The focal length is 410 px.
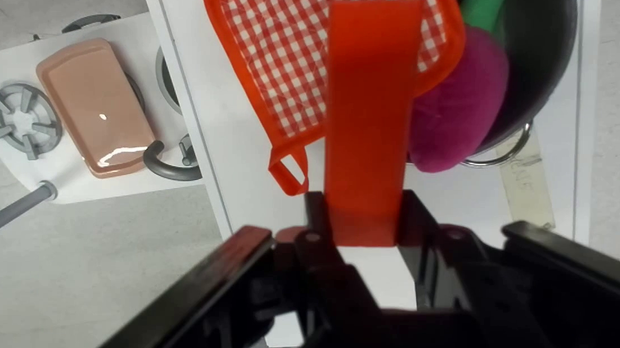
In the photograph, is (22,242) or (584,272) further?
(22,242)

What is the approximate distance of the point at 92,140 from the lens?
0.70m

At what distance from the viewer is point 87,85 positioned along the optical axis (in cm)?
66.3

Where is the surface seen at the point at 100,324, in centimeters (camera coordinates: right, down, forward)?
(-79.6, 57.4, 153.1)

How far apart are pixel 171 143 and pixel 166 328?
660mm

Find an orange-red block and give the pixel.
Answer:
(373,121)

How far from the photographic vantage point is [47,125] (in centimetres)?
71.3

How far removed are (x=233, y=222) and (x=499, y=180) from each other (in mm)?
191

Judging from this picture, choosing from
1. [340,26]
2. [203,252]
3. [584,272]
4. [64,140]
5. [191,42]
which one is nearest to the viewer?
[584,272]

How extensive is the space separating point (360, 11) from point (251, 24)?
0.08 m

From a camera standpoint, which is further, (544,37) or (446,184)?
(446,184)

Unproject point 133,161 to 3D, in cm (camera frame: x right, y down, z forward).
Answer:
(-30.9, -2.3, 70.7)

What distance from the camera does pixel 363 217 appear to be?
164mm

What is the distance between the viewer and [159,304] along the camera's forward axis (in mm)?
94

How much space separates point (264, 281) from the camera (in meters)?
0.12

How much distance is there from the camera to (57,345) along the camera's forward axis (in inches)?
63.29

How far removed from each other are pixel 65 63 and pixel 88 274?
103.4 cm

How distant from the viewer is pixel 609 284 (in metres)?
0.10
